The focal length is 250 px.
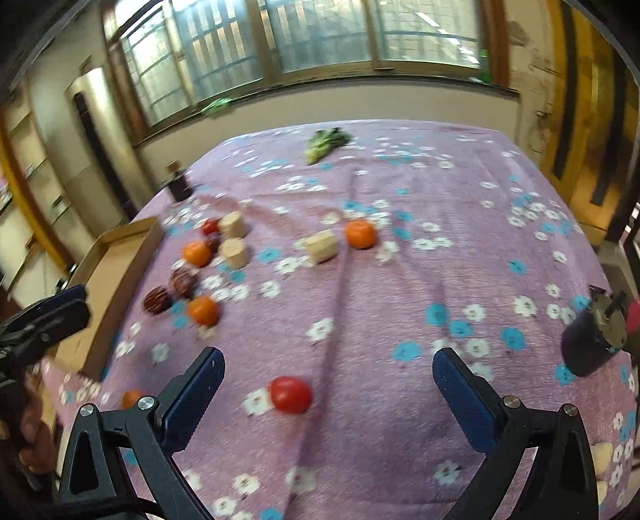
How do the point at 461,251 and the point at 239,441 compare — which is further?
the point at 461,251

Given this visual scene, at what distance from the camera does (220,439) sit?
0.152 m

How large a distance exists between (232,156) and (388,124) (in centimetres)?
44.1

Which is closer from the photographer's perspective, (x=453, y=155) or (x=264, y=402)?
(x=264, y=402)

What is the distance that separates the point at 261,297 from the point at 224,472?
0.573ft

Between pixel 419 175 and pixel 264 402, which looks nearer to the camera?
pixel 264 402

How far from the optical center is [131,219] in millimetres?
1657

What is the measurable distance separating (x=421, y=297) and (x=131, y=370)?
0.329 meters

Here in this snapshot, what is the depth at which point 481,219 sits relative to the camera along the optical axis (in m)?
0.277

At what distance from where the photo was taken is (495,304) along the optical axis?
0.192 metres

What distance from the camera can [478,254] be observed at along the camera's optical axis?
23.7 centimetres

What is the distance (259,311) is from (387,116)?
4.225ft

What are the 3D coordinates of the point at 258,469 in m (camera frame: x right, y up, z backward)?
(-0.047, -0.153, -0.132)

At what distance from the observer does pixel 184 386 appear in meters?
0.071

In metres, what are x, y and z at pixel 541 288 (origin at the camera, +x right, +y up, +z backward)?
(0.236, -0.025, -0.187)

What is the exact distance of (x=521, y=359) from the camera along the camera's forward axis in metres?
0.148

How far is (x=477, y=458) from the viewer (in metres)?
0.106
